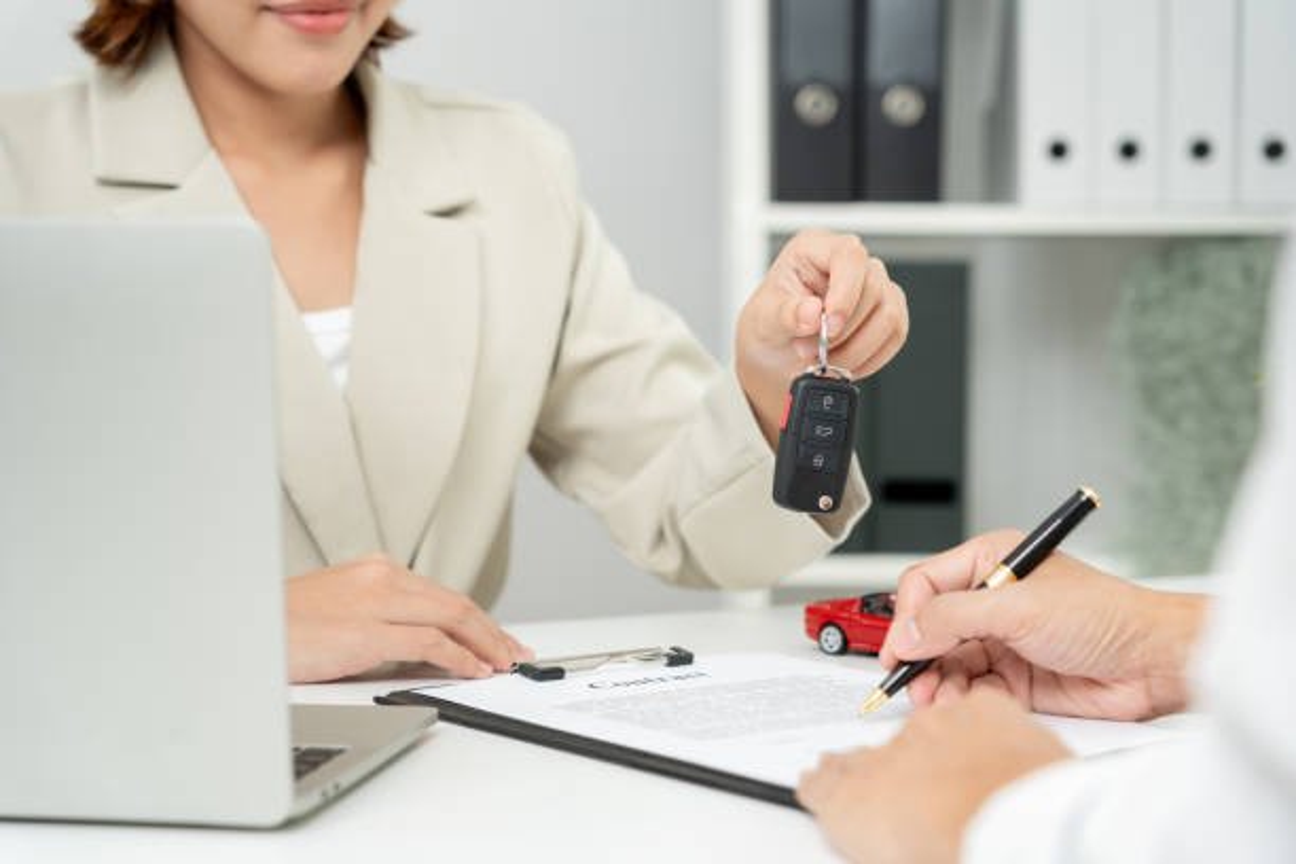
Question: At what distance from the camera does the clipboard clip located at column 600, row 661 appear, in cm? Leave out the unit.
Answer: 112.5

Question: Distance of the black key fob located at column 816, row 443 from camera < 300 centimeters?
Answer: yep

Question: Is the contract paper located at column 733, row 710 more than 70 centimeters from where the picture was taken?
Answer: yep

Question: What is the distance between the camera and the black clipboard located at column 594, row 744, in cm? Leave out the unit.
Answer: 95.8

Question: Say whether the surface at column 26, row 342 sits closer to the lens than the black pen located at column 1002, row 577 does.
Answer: yep

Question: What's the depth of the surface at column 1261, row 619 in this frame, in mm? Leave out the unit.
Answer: 669

